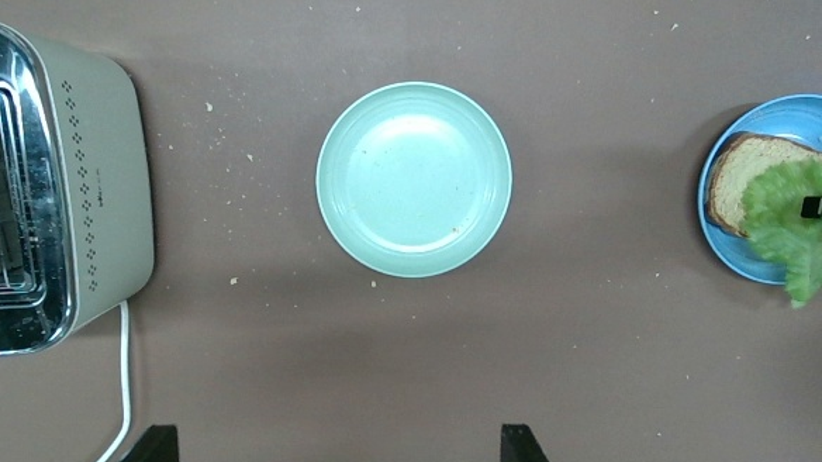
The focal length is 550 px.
Input: Advance the TCP 100 cm along its approach direction: would it remain short of the blue plate seen at (414, 178)? Return JSON.
Output: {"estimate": false}
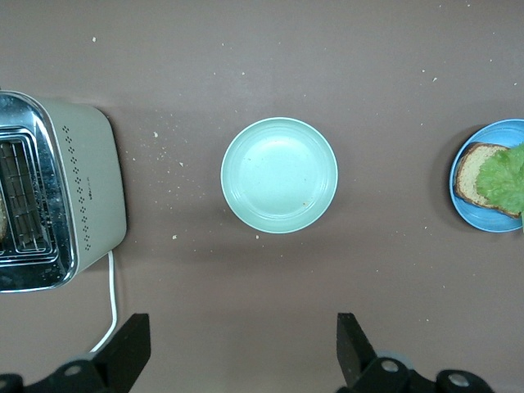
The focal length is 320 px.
Input: Advance the TCP 10 cm along its approach direction: would it remain short of the toaster seen at (62, 206)? Return JSON.
Output: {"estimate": true}
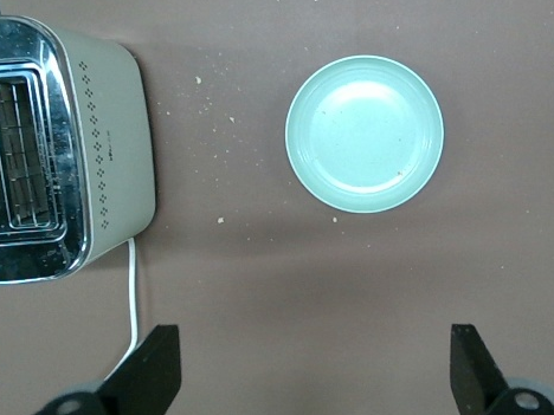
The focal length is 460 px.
Input: Advance the TCP 10 cm along its approach direction: would it remain short of the toaster seen at (53, 93)? Return JSON.
Output: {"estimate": true}
